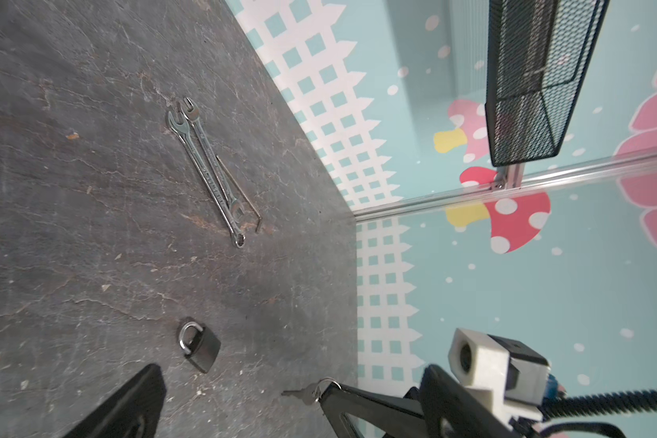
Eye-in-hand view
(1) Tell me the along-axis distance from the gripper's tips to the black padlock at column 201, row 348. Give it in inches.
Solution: 5.1in.
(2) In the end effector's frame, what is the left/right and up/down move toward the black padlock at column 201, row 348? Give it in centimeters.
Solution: Left by 8.9cm / down by 13.5cm.
